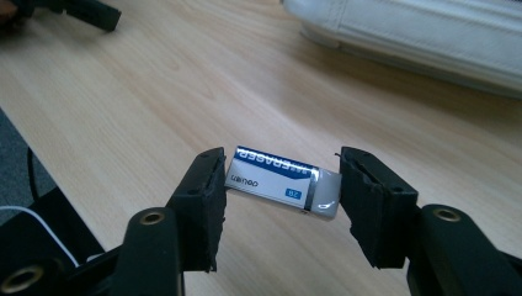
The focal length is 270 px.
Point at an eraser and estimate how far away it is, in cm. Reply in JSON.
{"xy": [292, 183], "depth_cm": 9.4}
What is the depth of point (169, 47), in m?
0.251
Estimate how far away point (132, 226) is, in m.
0.063
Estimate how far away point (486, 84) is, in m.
0.208
